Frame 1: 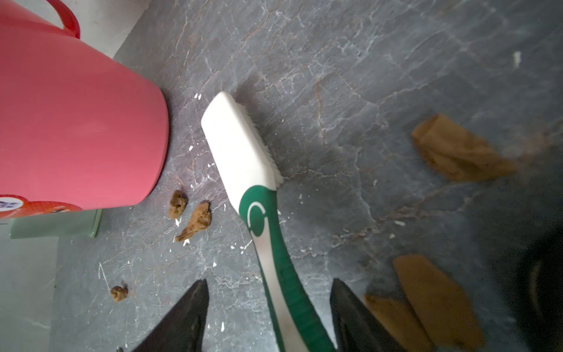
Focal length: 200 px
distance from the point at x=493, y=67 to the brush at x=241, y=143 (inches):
5.0
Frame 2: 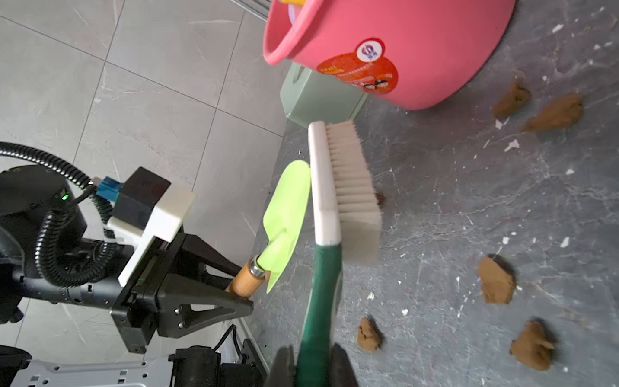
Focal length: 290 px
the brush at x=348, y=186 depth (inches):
5.2
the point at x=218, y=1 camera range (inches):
30.1
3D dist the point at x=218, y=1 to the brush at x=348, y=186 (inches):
32.5
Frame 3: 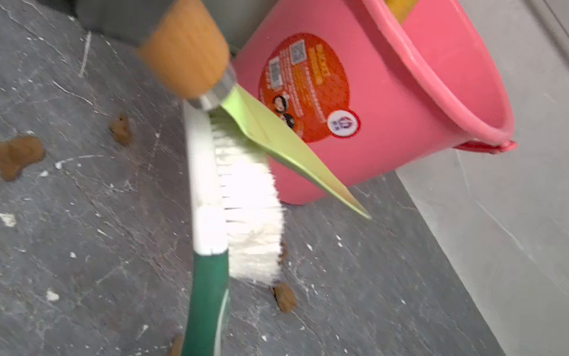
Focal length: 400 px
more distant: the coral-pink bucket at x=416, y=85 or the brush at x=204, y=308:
coral-pink bucket
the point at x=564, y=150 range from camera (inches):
22.6
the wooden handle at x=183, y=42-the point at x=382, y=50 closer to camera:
wooden handle at x=183, y=42
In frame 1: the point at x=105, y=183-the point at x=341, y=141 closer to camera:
point at x=341, y=141
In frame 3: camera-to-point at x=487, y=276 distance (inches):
25.7
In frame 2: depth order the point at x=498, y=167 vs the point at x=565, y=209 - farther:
point at x=498, y=167
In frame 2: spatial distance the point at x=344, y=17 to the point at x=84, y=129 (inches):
27.1
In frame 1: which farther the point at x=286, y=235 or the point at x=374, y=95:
point at x=286, y=235
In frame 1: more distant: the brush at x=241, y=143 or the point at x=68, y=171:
point at x=68, y=171
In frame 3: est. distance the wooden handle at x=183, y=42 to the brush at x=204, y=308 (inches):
2.5
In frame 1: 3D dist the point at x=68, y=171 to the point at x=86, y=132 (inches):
1.3
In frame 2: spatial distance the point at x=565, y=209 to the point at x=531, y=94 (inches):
3.7
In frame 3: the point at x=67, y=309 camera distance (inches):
8.6
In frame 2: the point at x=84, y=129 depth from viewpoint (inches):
26.1
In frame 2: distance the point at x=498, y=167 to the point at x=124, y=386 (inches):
21.2
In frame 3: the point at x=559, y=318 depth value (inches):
24.7
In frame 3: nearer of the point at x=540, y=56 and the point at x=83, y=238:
point at x=83, y=238
